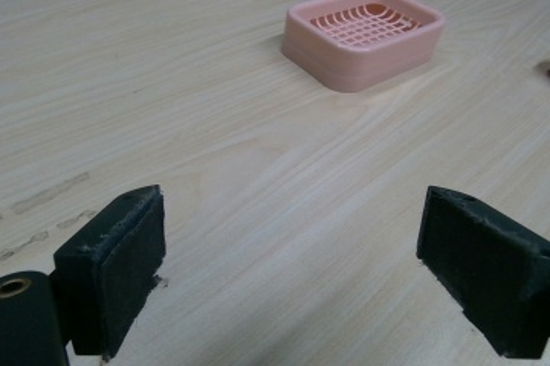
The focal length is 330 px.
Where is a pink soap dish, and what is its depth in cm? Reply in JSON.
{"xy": [342, 51], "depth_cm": 23.6}
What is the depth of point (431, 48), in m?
0.278
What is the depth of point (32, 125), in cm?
21.1
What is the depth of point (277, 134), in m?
0.221
